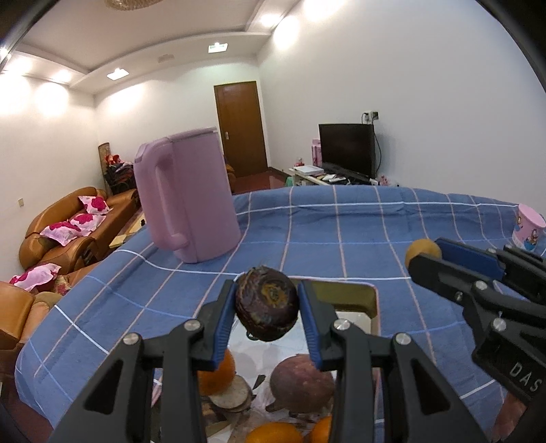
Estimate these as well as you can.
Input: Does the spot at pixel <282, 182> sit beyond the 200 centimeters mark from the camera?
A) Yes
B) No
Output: A) Yes
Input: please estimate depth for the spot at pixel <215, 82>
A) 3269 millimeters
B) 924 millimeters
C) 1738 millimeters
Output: A) 3269 millimeters
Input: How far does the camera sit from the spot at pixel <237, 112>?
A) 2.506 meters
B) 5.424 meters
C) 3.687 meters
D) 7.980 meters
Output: C) 3.687 meters
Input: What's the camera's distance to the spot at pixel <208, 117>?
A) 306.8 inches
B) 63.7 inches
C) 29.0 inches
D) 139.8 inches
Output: D) 139.8 inches
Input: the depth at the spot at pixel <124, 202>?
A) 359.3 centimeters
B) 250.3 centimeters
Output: B) 250.3 centimeters
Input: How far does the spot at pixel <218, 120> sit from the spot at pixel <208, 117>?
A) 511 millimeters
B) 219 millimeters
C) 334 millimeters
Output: B) 219 millimeters
